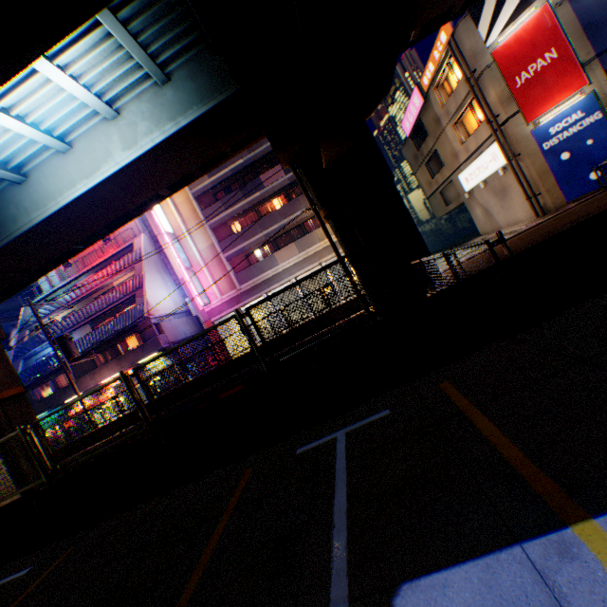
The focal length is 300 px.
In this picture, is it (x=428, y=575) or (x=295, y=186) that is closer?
(x=428, y=575)

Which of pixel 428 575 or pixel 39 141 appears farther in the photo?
pixel 39 141

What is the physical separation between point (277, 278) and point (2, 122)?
1997 centimetres

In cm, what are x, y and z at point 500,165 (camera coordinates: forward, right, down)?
(1886, 1223, -858)

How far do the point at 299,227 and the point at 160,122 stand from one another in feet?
63.3

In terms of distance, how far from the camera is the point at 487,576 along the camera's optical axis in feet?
5.47

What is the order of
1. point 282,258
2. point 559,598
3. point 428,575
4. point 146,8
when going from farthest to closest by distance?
point 282,258
point 146,8
point 428,575
point 559,598

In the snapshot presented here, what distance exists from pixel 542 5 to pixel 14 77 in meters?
21.3

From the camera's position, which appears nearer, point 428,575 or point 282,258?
point 428,575

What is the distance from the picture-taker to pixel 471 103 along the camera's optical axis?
19828 mm

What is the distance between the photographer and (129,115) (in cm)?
859

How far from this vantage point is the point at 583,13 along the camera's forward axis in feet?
45.3

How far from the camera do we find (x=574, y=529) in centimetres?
167

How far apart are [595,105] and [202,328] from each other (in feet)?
114

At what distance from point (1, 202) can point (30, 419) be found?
42.9 feet

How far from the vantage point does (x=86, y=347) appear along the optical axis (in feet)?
93.8

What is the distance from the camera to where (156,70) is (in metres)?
7.86

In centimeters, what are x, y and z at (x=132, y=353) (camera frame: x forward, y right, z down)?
(2777, -1566, 456)

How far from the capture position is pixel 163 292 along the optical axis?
31.4m

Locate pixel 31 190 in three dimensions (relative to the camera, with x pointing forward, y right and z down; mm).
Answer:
(9156, -8198, -3419)

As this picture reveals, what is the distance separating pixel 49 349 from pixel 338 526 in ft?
133

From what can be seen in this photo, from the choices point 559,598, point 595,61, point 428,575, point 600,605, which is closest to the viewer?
point 600,605

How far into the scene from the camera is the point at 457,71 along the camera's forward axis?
19.6 metres
